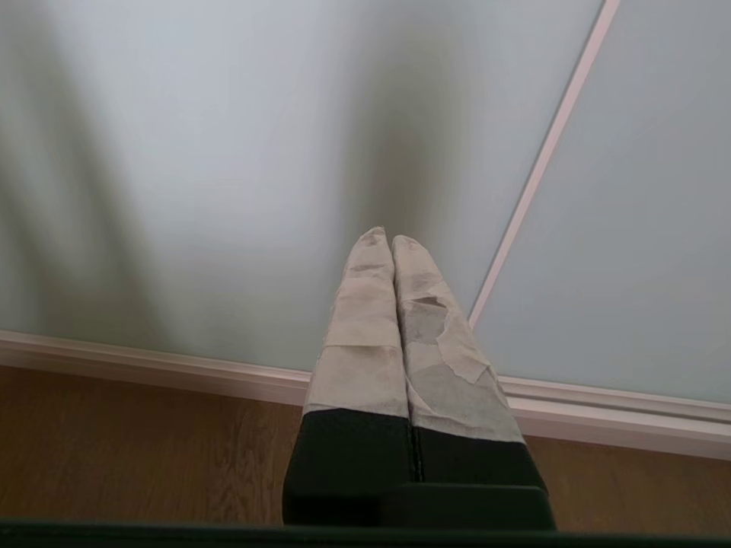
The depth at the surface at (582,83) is 41.7 cm.
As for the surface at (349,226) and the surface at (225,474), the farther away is the surface at (225,474).
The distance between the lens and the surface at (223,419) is 76.9 cm.
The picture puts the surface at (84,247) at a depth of 59.9 cm.
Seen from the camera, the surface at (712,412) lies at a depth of 80.3 cm.
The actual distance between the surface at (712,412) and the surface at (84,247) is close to 96.4 cm.
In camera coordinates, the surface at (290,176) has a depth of 50.3 cm.
